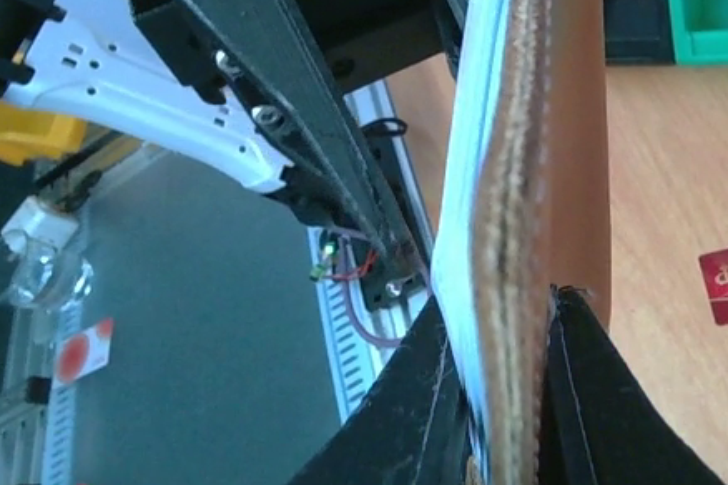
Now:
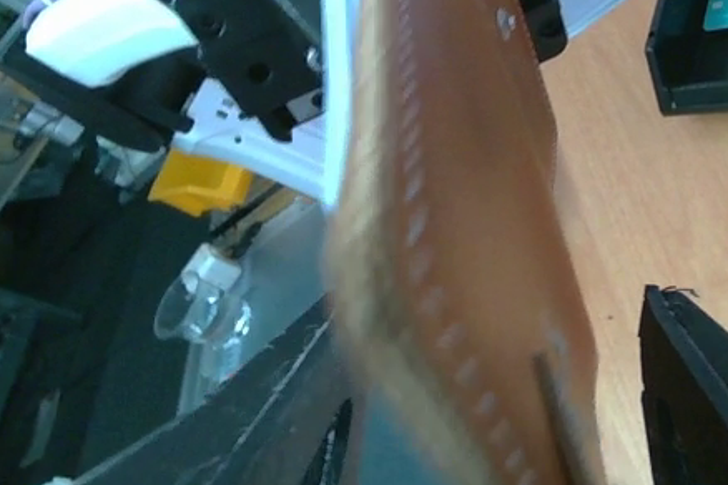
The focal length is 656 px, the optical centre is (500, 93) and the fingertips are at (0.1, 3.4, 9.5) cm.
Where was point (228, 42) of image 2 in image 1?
[175, 10]
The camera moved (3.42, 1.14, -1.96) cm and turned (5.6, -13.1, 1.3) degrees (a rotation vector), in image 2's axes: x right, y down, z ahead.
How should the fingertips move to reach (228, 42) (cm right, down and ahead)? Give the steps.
Match in image 1: (175, 10)
Lens distortion: small
Corrected for the turn = (175, 10) rotated by (-5.6, 13.1, -1.3) degrees = (346, 84)
Parallax in x = 346 − 228 = 118 px
Pixels from centre = 346 − 500 = -154 px
Depth = (focal length × move right − pixels from centre × move ahead) ÷ parallax = (656 × 3.42 − (-154) × (-1.96)) ÷ 118 = (2243.52 − 301.84) ÷ 118 = 1941.68 ÷ 118 = 16.5 cm
Right of the camera = (x − centre x) × depth ÷ focal length = (228 − 500) × 16.5 ÷ 656 = -6.8 cm
Down from the camera = (y − centre y) × depth ÷ focal length = (42 − 93) × 16.5 ÷ 656 = -1.3 cm
Offset = (right, down, depth) − fingertips = (-6.8, -1.3, 16.5) − (0.1, 3.4, 9.5) = (-6.9, -4.7, 7.0) cm
If I closed now, would that point be between the fingertips? no
